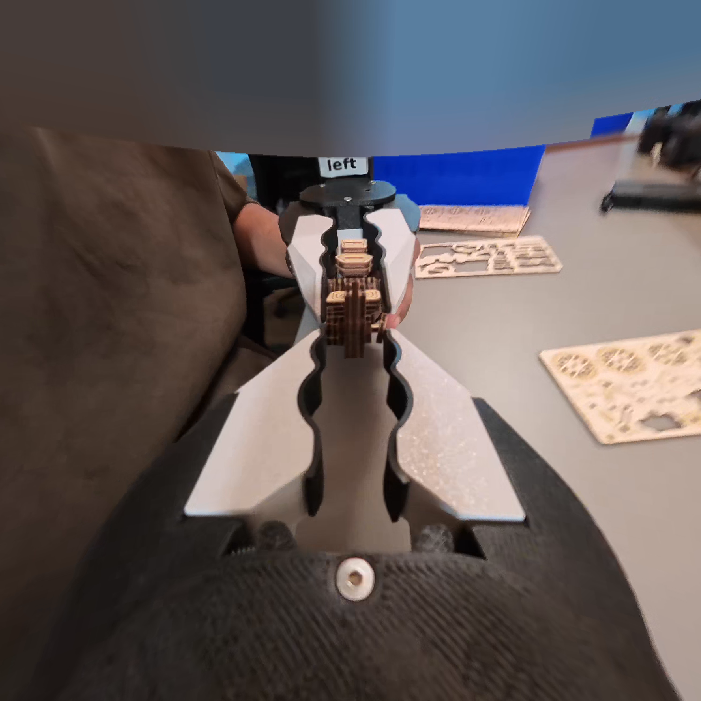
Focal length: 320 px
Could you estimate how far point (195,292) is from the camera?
About 22.5 cm.
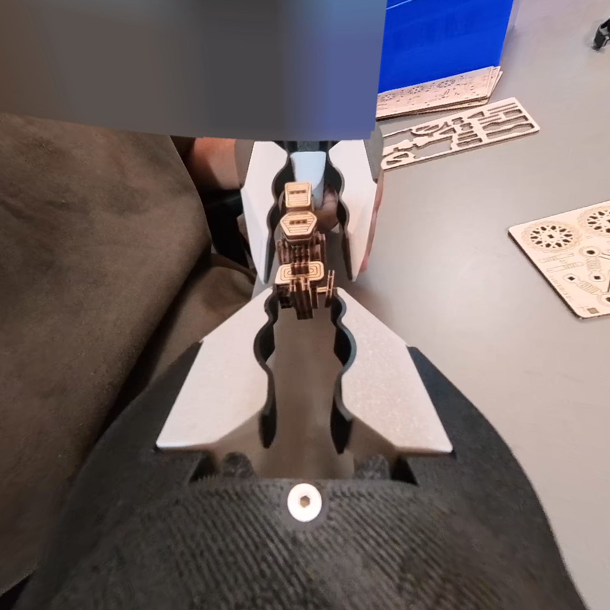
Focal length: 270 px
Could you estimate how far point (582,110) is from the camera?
About 28.1 cm.
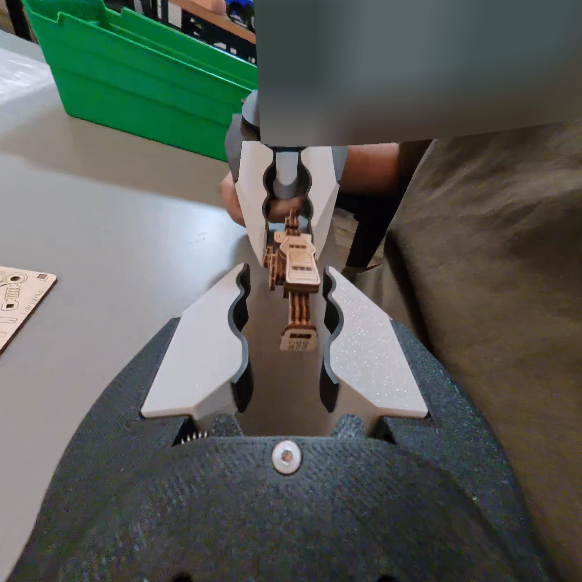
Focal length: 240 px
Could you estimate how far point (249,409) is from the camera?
About 16.2 cm.
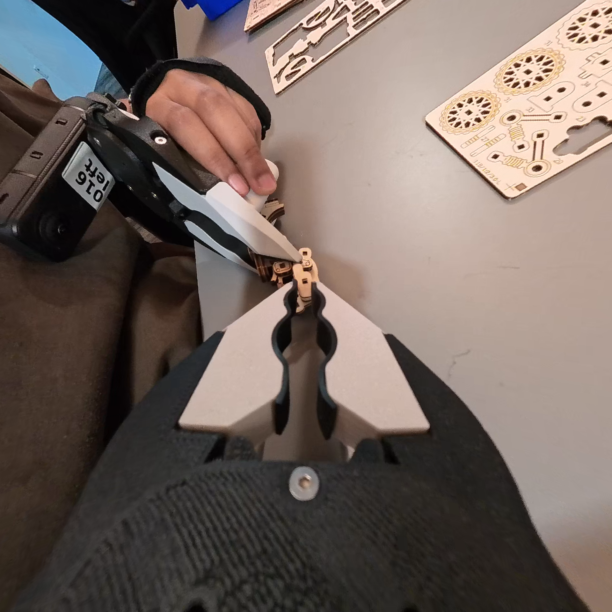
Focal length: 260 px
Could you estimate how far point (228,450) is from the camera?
About 5.8 cm.
